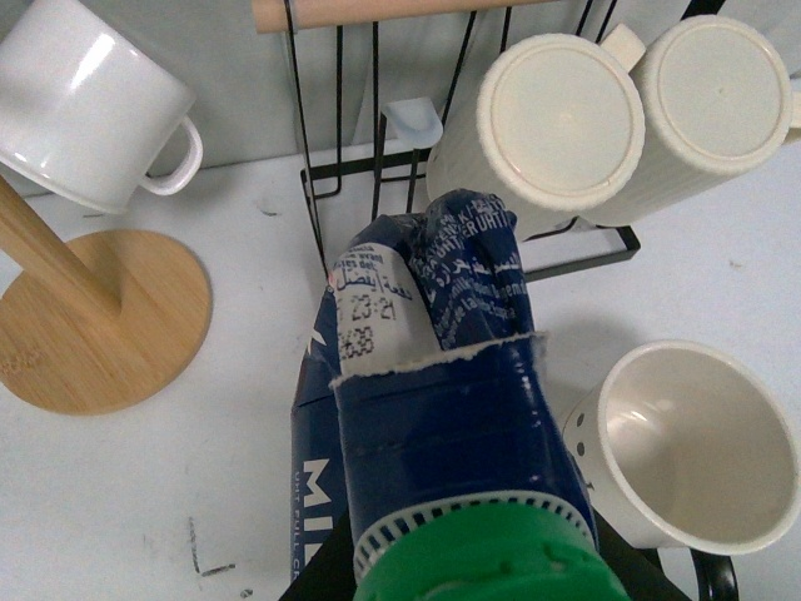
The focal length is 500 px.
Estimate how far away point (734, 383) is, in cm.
24.0
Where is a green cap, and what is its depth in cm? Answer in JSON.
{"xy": [496, 551], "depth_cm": 4.9}
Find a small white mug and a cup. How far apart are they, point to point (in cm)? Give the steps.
Small white mug: pixel (548, 134), depth ≈ 20.3 cm
Cup: pixel (90, 109), depth ≈ 19.9 cm
Offset in the image plane ≈ 18.6 cm
Depth offset = 20.3 − 19.9 = 0.4 cm
Distance = √(offset in the image plane² + depth offset²) = √(18.6² + 0.4²) = 18.6 cm
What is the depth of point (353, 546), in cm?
6.3
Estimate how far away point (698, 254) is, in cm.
38.2
